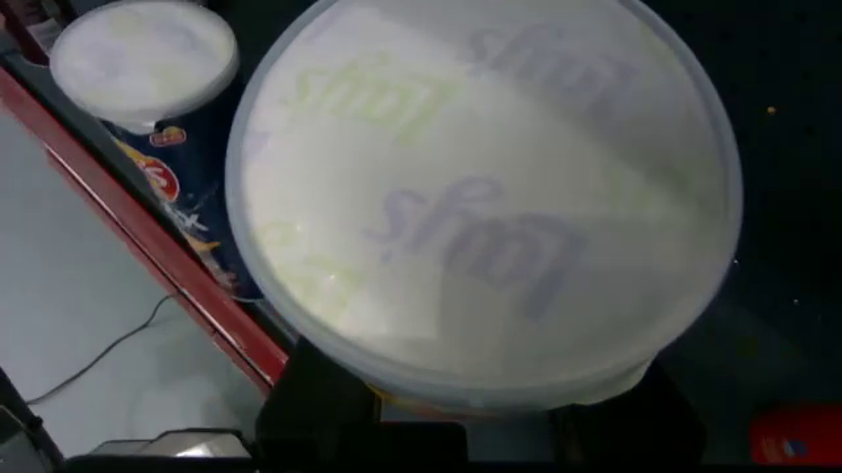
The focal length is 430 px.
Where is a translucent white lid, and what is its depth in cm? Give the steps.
Position in the image: (145, 54)
Opposite edges: (50, 61), (237, 61)
Apparent size = 237 − 50 = 187 px
Actual size ≈ 7.3 cm
Depth = focal length × actual size / apparent size = 430 × 7.3 / 187 = 16.8 cm
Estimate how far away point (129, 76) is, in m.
0.164
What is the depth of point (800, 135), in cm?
28.0
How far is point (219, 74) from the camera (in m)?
0.167
